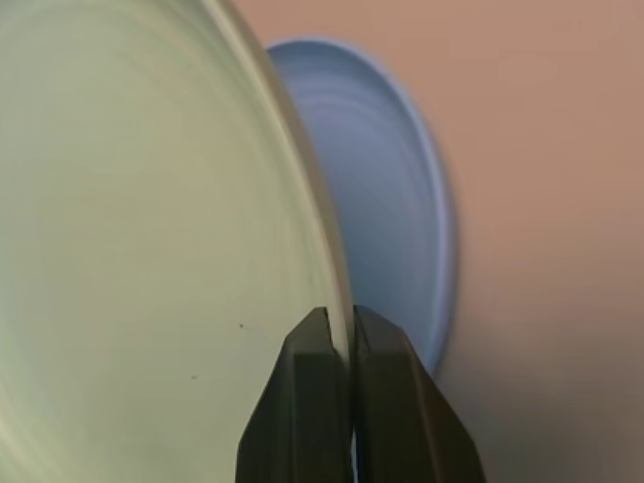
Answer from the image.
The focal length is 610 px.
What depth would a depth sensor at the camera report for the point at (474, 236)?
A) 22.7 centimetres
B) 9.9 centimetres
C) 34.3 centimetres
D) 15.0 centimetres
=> A
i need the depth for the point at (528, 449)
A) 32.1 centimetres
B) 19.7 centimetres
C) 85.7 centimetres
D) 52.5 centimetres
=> B
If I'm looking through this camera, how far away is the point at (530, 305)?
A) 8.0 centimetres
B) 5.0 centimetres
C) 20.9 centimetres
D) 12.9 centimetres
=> C
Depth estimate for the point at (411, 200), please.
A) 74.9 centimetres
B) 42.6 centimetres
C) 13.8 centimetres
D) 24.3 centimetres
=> D
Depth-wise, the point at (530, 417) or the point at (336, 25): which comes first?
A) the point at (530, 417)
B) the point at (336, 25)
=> A
